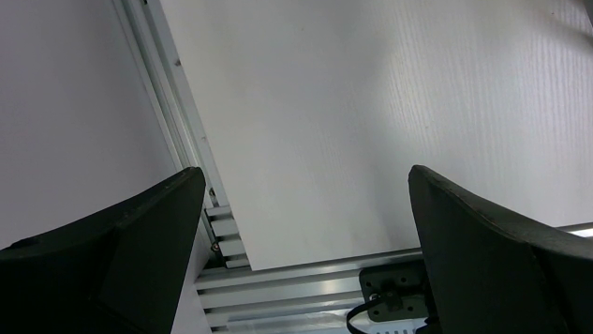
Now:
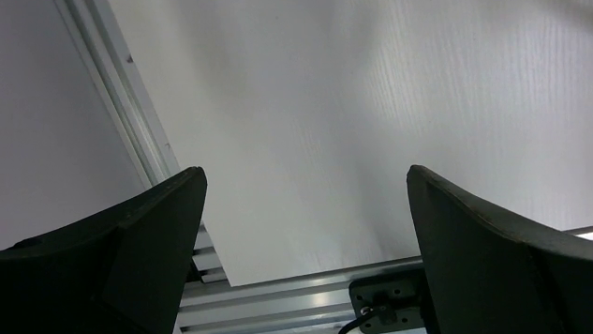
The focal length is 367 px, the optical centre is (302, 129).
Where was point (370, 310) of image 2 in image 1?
[378, 296]
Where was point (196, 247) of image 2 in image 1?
[219, 234]
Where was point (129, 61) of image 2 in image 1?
[177, 64]
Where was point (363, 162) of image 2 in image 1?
[374, 157]
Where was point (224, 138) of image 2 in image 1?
[253, 132]
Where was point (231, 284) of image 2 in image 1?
[252, 269]
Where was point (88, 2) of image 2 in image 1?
[146, 15]
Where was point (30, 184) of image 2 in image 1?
[92, 161]
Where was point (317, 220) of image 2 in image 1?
[331, 209]
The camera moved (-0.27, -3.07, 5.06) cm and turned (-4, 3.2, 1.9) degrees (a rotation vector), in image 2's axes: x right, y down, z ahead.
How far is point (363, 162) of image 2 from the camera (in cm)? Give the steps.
Match in image 1: (374, 157)
Lens distortion: small
Corrected for the turn = (374, 157) rotated by (4, -3.2, -1.9) degrees = (353, 129)
Parallax in y = 129 - 162 = -33 px
Pixels from centre = 129 - 129 = 0 px
Depth = (focal length · move down - pixels from centre · move ahead) / parallax = (367 · (-3.07) - 0 · 5.06) / (-33) = (-1126.69 - 0) / (-33) = -1126.69 / (-33) = 34.1 cm
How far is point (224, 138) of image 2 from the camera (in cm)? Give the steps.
Match in image 1: (253, 132)
Lens distortion: small
Corrected for the turn = (253, 132) rotated by (4, -3.2, -1.9) degrees = (232, 108)
Parallax in y = 108 - 138 = -30 px
Pixels from centre = 108 - 129 = -21 px
Depth = (focal length · move down - pixels from centre · move ahead) / parallax = (367 · (-3.07) - (-21) · 5.06) / (-30) = (-1126.69 - (-106.26)) / (-30) = -1020.43 / (-30) = 34.0 cm
